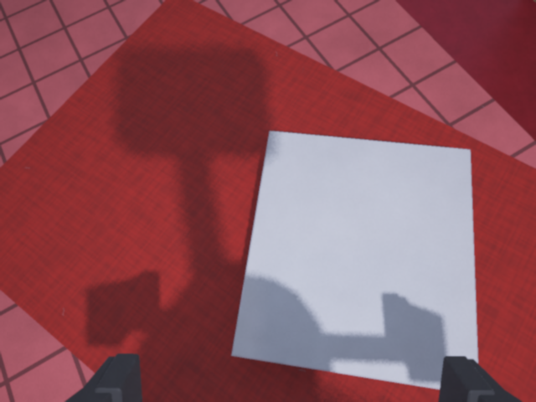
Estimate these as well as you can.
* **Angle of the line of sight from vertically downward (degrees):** 22°
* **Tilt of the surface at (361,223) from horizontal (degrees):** 0°
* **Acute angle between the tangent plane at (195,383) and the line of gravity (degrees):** 90°
